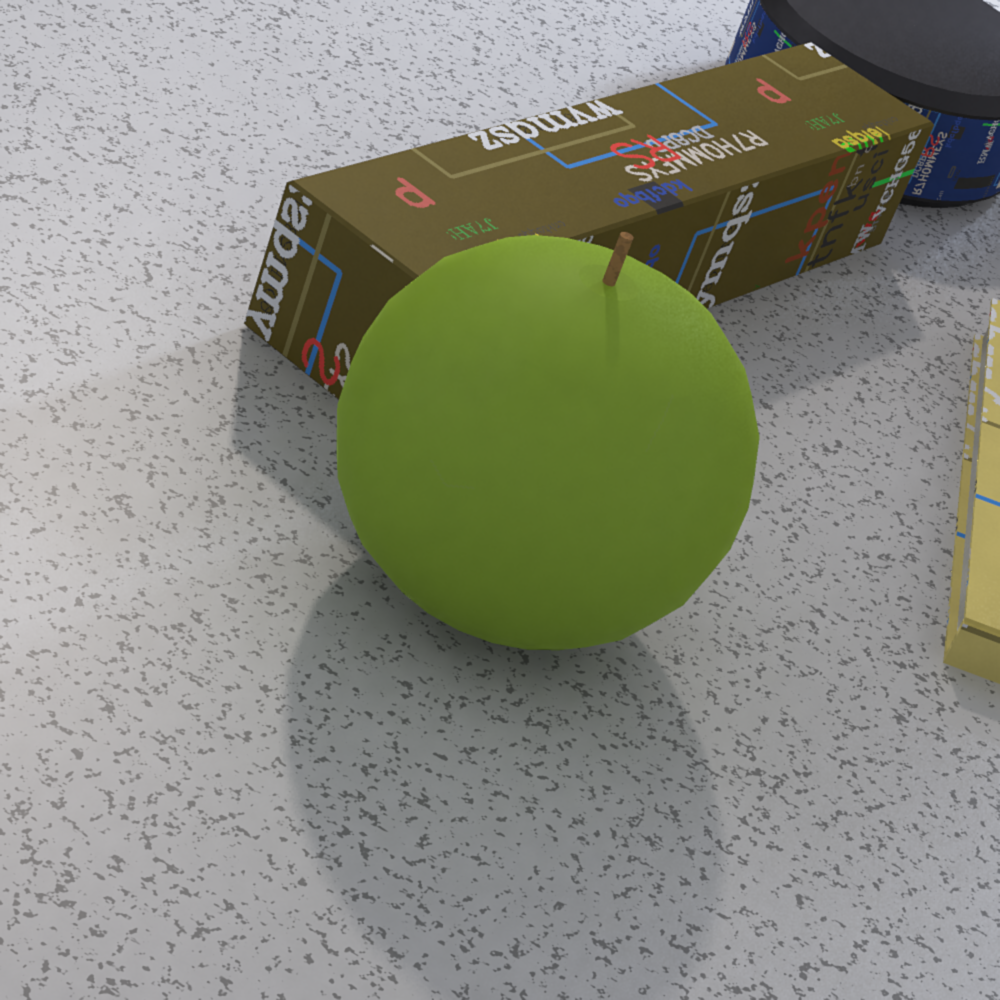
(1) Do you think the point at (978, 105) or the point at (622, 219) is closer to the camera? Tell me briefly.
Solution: The point at (622, 219) is nearer the lens.
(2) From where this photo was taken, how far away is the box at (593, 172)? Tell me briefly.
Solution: Roughly 624 mm.
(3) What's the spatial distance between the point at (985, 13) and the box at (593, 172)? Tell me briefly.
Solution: The distance is about 202 mm.
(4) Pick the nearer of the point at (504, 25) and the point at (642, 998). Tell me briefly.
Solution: It's the point at (642, 998).
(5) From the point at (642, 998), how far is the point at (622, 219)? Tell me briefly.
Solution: I'd say 201 mm.
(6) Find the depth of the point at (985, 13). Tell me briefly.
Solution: 779 mm from the camera.
